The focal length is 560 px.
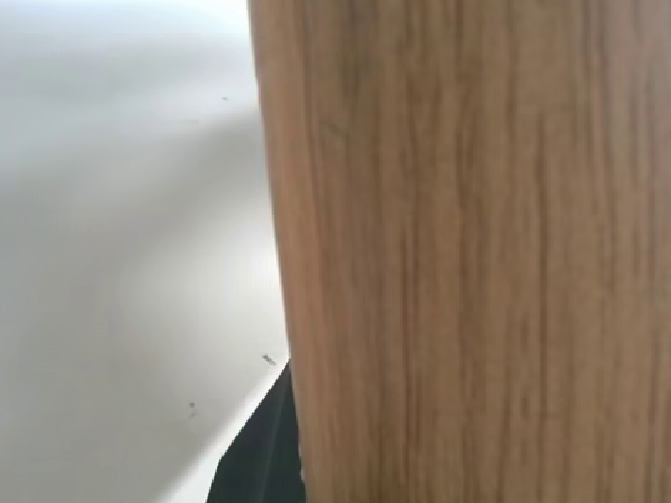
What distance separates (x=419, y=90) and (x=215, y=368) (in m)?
0.174

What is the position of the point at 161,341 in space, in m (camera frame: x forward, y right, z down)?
(0.197, -0.060, 0.031)

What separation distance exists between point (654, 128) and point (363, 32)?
0.090ft

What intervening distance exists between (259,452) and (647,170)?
5.4 centimetres

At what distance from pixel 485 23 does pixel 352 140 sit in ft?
0.050

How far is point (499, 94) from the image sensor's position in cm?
5.0

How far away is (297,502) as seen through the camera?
2.48 inches

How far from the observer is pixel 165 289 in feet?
0.688

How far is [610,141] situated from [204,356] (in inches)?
7.03

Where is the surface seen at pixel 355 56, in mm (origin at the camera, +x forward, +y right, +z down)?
(50, 2, -17)

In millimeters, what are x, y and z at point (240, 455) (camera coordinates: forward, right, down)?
(70, -12, 26)

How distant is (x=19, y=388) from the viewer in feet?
0.521

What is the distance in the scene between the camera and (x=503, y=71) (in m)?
0.049

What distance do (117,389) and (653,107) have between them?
170 millimetres

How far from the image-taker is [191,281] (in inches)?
8.65

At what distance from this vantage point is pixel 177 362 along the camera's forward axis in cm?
19.7

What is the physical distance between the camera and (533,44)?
1.90 inches

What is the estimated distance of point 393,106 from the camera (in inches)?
2.01
